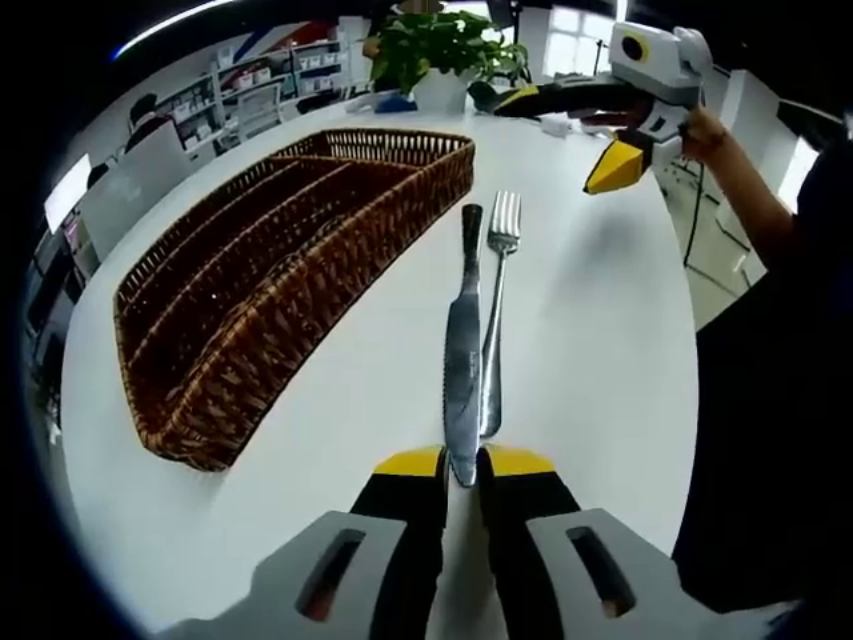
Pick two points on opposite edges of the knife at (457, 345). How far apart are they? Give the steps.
Physical size ~ 1.9 cm
Edges: (445, 345), (480, 345)
Size in the image = 480 - 445 = 35 px
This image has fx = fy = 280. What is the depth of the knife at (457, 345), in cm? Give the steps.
Depth = focal length * physical size / size in the image = 280 * 1.9 / 35 = 15.2 cm
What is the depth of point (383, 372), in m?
0.145
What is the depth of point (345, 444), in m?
0.121
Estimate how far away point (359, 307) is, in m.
0.171
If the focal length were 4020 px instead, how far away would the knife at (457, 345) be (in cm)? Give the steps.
Depth = focal length * physical size / size in the image = 4020 * 1.9 / 35 = 218.2 cm
